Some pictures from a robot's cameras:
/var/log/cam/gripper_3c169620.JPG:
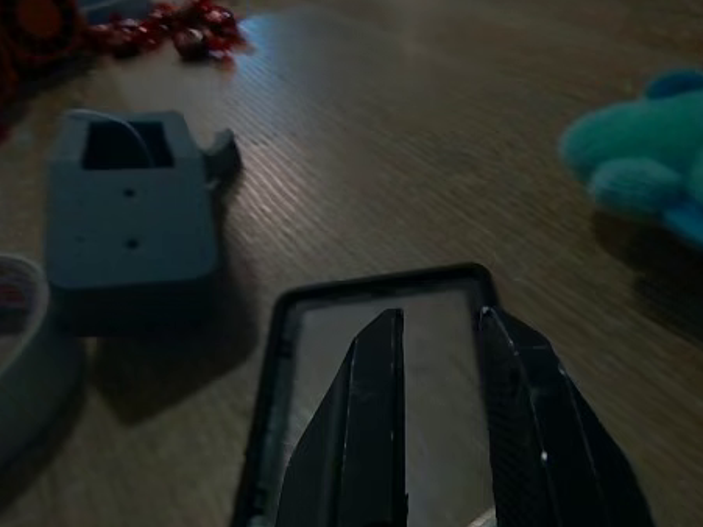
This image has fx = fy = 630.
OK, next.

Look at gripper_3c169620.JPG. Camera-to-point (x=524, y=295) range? 7.1 inches
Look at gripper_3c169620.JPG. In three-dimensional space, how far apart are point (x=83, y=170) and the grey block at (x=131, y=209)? 0.9 inches
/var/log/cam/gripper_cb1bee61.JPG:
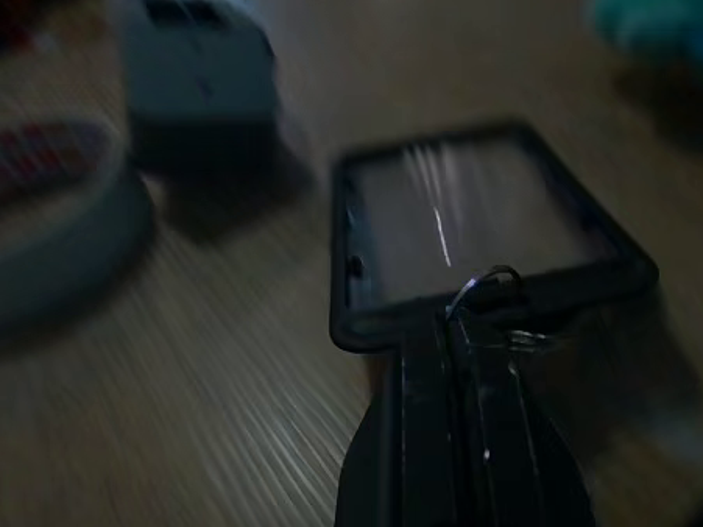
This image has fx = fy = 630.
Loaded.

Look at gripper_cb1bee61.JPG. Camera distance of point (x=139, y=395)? 6.1 inches
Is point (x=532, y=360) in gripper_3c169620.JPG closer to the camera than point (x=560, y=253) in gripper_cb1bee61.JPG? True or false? True
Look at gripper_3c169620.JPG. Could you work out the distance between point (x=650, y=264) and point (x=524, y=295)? 1.5 inches
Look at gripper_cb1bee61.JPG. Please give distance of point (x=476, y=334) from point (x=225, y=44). 6.1 inches
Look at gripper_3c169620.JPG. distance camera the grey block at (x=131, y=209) 7.5 inches
